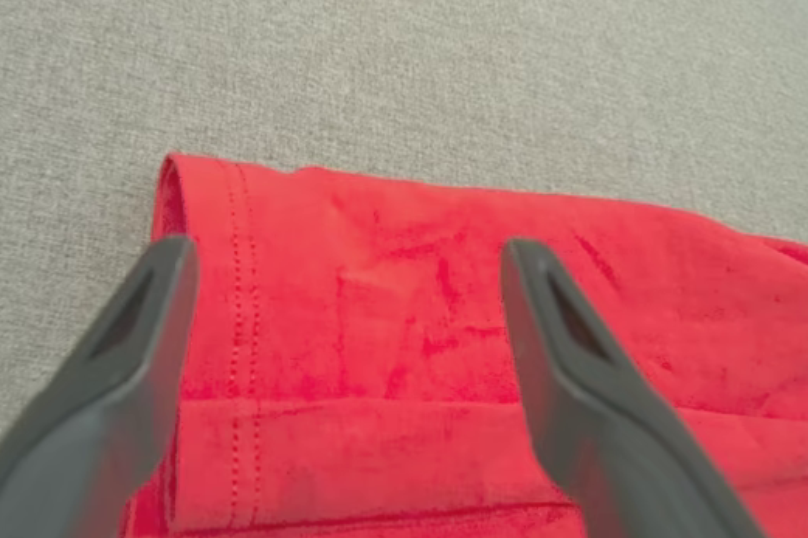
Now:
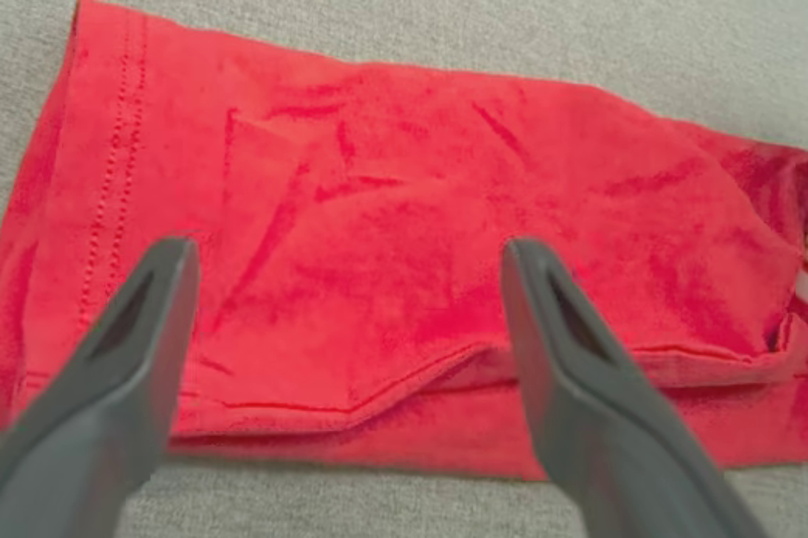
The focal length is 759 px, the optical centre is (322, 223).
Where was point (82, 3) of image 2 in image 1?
[176, 158]
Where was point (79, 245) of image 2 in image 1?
[218, 469]
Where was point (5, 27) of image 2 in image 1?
[89, 180]
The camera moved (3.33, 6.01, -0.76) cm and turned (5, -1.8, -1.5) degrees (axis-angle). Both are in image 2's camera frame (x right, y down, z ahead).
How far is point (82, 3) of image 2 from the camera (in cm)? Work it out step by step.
In image 1: (176, 158)
Lens distortion: small
With the camera's turn undone = (176, 158) rotated by (-5, 1.8, 1.5) degrees = (202, 221)
Disparity in y = 221 - 3 = 218 px
Pixels from centre = 221 - 223 = -2 px
Depth = (focal length · move down - pixels from centre · move ahead) / disparity = (759 · 6.01 - (-2) · (-0.76)) / 218 = (4561.59 - 1.52) / 218 = 4560.07 / 218 = 20.9 cm
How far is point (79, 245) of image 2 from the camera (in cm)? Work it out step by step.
In image 1: (218, 469)
Lens distortion: small
With the camera's turn undone = (218, 469) rotated by (-5, 1.8, 1.5) degrees = (232, 541)
Disparity in y = 541 - 245 = 296 px
Pixels from centre = 541 - 223 = 318 px
Depth = (focal length · move down - pixels from centre · move ahead) / disparity = (759 · 6.01 - 318 · (-0.76)) / 296 = (4561.59 - (-241.68)) / 296 = 4803.27 / 296 = 16.2 cm
